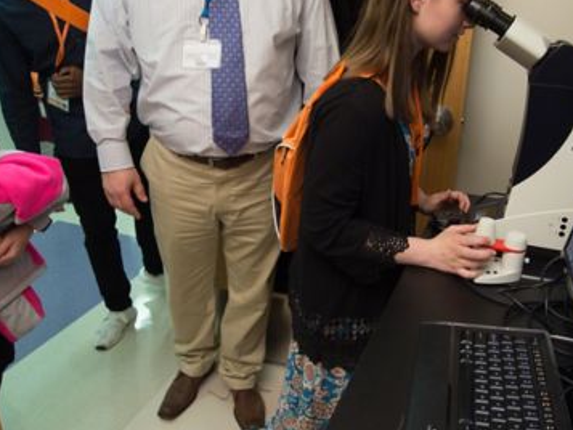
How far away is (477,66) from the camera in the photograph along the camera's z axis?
190 cm

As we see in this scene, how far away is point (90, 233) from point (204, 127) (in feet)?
3.06

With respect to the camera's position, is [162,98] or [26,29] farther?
[26,29]

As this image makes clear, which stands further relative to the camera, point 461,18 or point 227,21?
point 227,21

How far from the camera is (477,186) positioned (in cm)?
208

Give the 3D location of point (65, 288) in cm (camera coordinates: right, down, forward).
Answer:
(-105, 34, 266)

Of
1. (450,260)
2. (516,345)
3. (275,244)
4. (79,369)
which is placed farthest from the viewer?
(79,369)

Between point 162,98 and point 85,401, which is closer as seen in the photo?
point 162,98

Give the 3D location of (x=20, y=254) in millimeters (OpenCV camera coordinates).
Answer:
(-625, 85, 1307)

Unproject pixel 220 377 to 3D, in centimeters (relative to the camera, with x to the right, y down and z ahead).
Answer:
(-23, 58, 198)

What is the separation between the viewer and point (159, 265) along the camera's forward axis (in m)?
2.69

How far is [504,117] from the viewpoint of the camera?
1943mm

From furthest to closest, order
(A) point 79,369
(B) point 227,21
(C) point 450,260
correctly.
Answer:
(A) point 79,369 > (B) point 227,21 > (C) point 450,260

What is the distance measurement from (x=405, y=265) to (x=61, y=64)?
4.85 ft

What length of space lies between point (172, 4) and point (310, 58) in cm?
42

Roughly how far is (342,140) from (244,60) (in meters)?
0.63

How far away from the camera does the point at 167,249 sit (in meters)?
1.73

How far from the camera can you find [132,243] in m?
3.09

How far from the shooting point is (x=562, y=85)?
102cm

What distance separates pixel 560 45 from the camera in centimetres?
98

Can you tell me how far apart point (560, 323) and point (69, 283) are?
7.87ft

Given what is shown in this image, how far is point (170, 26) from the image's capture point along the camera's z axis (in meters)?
1.43

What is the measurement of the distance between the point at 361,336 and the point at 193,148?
740 mm
